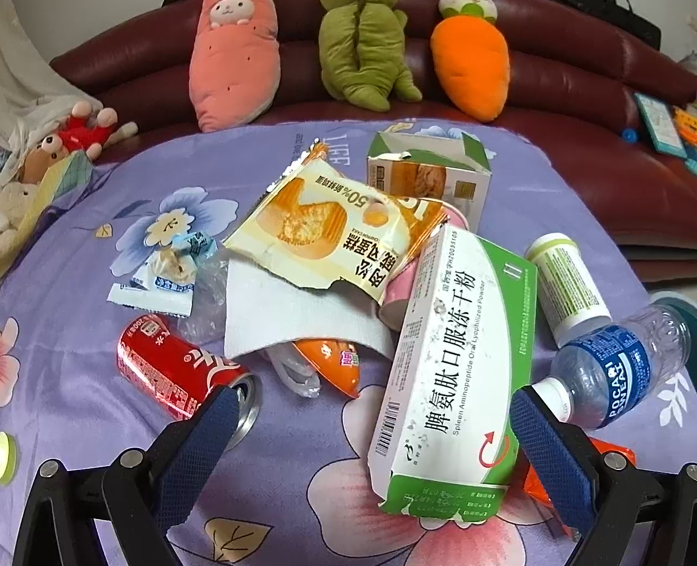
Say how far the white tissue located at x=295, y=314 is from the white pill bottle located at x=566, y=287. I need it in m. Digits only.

0.196

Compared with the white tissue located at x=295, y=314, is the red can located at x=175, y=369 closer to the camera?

yes

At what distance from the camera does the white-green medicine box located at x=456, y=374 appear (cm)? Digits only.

16.2

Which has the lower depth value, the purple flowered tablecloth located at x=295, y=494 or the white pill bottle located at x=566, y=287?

purple flowered tablecloth

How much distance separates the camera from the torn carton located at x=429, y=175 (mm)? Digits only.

242

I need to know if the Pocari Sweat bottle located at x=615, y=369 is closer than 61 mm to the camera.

no

